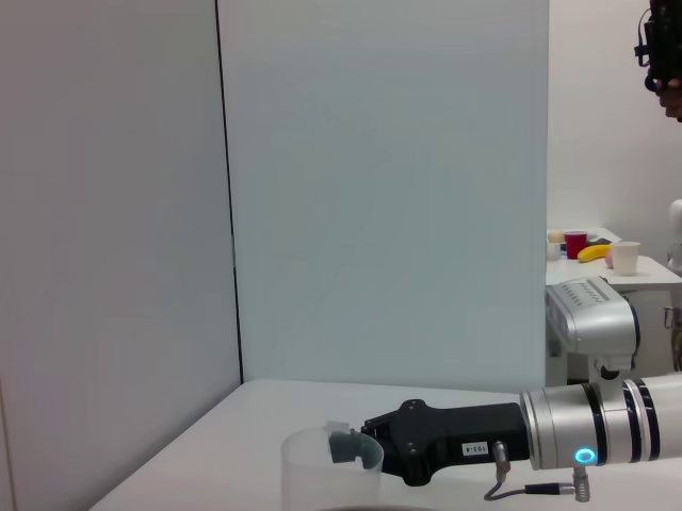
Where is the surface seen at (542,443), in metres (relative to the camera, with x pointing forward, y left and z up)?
(0.437, -0.140, -0.124)

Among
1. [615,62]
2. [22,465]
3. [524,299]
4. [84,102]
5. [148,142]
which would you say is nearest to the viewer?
[22,465]

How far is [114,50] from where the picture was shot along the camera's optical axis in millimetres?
618

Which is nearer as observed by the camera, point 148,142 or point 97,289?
point 97,289

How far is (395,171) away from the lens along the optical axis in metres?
0.79

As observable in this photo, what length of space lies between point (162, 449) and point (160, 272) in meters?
0.19

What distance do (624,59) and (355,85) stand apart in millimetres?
1740

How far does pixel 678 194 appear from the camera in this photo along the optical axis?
222.5 centimetres

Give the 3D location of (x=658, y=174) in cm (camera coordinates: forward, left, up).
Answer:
(222.3, -109.9, 28.6)

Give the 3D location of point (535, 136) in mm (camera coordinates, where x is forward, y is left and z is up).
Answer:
(748, -231, 139)

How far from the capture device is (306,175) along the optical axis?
824mm

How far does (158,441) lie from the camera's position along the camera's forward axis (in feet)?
2.27

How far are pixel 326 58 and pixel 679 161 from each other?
1.83m

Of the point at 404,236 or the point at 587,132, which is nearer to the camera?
the point at 404,236

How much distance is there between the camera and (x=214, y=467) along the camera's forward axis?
0.64m

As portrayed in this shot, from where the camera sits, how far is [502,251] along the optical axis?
780 millimetres

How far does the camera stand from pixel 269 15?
0.80m

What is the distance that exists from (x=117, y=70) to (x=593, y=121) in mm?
1972

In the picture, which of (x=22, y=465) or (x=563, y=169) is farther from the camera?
(x=563, y=169)

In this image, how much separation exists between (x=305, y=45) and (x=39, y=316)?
45.5cm

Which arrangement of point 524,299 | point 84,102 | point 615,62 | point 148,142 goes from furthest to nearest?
1. point 615,62
2. point 524,299
3. point 148,142
4. point 84,102

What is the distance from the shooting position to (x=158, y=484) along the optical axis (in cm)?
61.3

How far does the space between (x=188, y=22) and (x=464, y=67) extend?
12.62 inches
